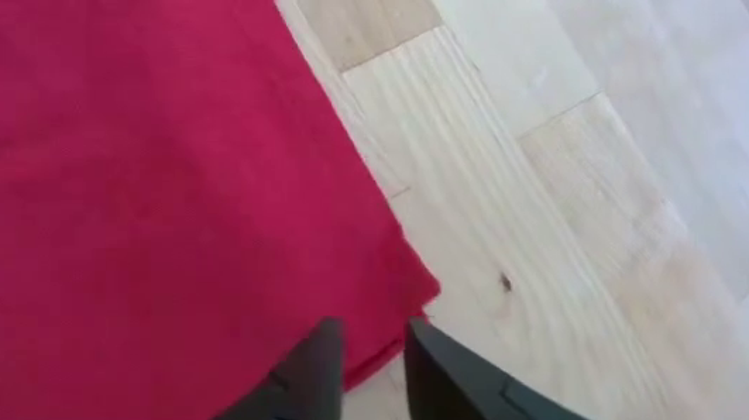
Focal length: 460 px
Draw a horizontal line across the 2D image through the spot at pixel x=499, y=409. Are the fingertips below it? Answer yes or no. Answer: No.
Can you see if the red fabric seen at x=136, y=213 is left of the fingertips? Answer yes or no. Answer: Yes.
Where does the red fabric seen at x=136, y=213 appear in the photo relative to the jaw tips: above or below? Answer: Above.
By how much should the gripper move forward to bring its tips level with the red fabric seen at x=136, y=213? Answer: 3.5cm.
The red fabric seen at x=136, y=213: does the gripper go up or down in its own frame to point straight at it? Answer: Up.
